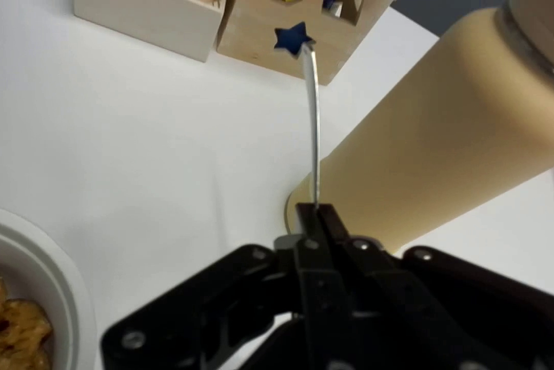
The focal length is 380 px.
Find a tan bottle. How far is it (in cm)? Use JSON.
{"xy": [415, 139], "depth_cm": 20.9}
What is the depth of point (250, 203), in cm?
32.7
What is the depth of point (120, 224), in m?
0.277
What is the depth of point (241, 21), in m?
0.376
